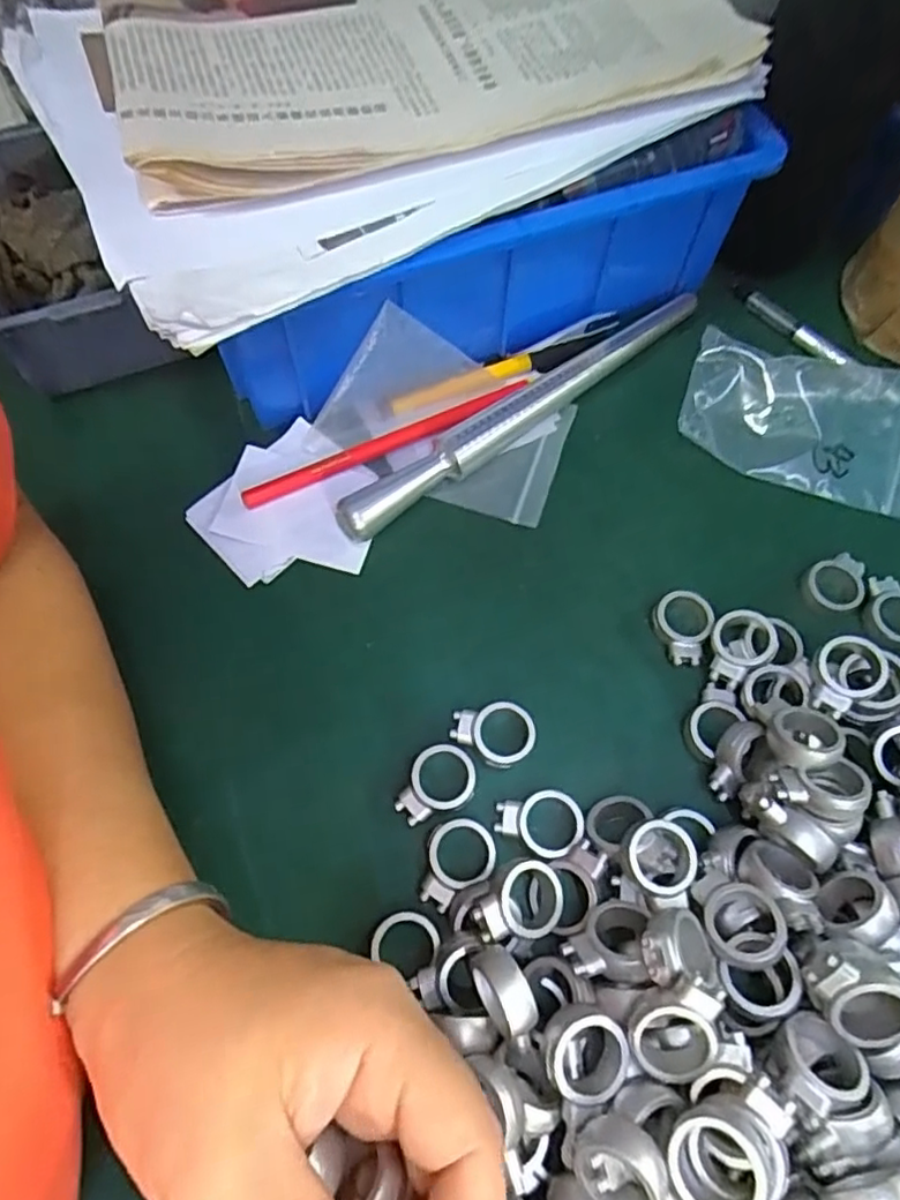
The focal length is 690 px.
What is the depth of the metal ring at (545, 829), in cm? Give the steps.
Endpoints: (494, 827), (585, 827)
Physical size ≈ 3.5 cm
Size in pixels = 585 − 494 = 91 px
Depth = focal length × physical size / size in pixels = 690 × 3.5 / 91 = 26.5 cm
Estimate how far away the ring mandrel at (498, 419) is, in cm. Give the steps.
Endpoints: (342, 528), (696, 300)
Physical size ≈ 21.5 cm
Size in pixels = √((696 − 342)² + (528 − 300)²) = 421 px
Depth = focal length × physical size / size in pixels = 690 × 21.5 / 421 = 35.2 cm
